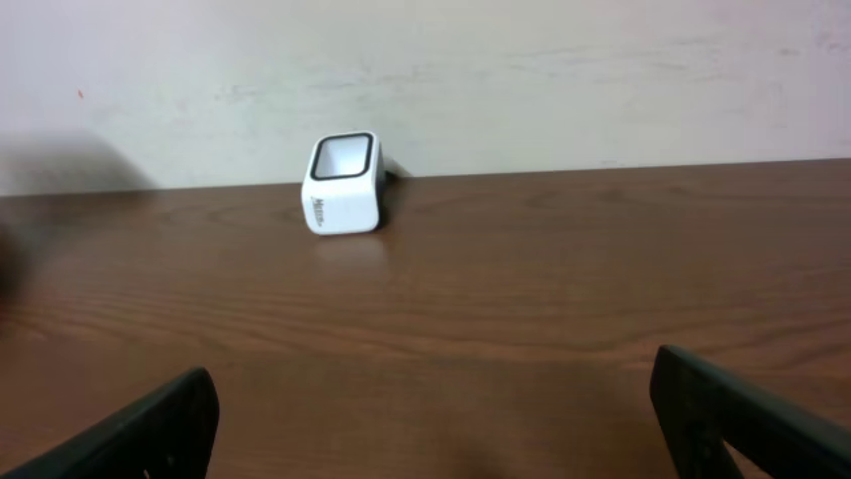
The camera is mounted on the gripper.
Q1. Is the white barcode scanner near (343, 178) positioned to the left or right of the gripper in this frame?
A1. left

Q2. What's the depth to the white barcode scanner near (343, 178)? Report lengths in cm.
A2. roughly 49.4 cm

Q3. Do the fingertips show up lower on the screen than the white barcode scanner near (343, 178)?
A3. yes

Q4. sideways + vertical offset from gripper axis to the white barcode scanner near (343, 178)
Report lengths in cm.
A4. left 9.2 cm; down 7.3 cm

